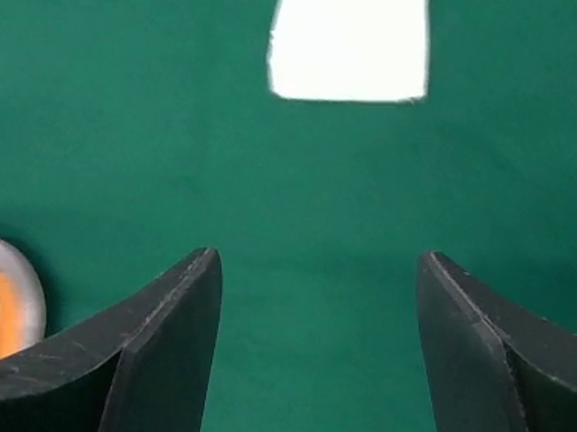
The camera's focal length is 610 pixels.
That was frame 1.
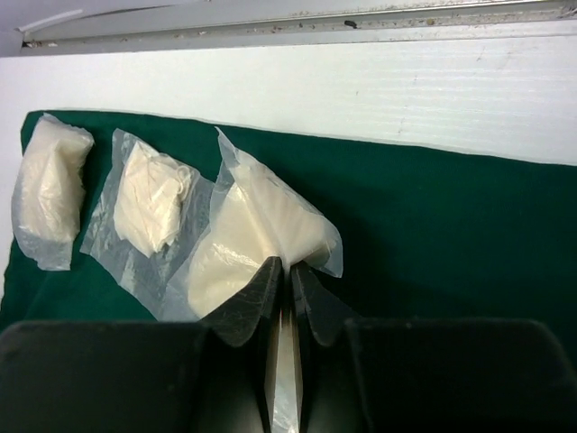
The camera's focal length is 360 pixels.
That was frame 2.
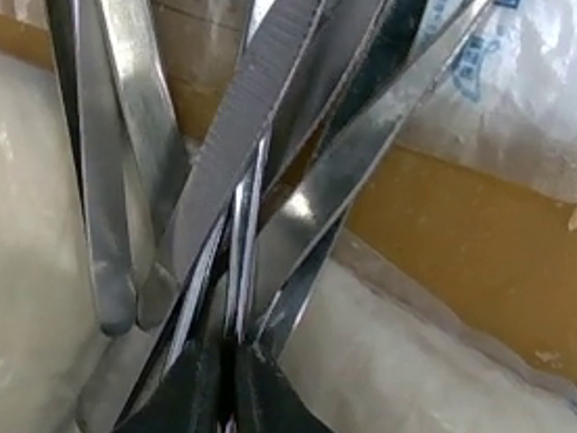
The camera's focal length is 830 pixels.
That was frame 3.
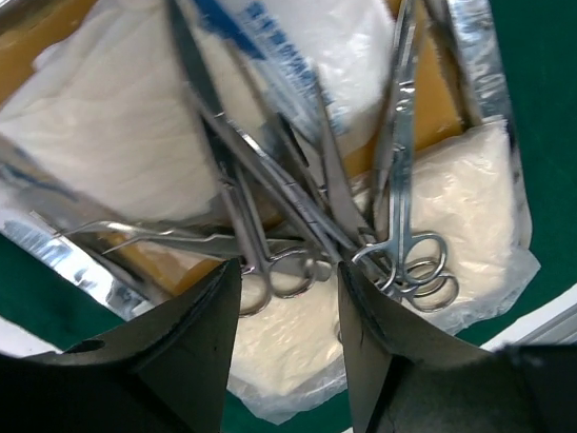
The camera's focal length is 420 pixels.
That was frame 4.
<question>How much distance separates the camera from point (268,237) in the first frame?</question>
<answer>About 25.0 centimetres.</answer>
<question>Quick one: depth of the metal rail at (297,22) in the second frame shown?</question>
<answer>I'd estimate 21.9 centimetres.</answer>
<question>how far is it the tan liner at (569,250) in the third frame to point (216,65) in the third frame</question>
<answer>Roughly 7.6 centimetres in a straight line.</answer>
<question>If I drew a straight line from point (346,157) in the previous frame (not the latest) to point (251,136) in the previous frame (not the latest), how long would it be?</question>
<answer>It comes to 1.7 centimetres.</answer>
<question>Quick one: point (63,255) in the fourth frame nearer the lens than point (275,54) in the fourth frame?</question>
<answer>No.</answer>
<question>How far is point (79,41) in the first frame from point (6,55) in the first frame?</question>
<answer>It comes to 4.3 centimetres.</answer>
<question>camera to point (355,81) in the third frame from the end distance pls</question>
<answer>Depth: 17.1 centimetres.</answer>
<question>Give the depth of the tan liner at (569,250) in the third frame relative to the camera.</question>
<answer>That's 16.2 centimetres.</answer>
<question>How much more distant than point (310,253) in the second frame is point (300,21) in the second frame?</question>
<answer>8.1 centimetres farther.</answer>
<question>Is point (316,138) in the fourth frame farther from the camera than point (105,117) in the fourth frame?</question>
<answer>Yes.</answer>
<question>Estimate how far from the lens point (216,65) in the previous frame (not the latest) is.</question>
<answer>Somewhere near 14.8 centimetres.</answer>
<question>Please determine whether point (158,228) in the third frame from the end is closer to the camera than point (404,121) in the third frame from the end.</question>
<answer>No.</answer>
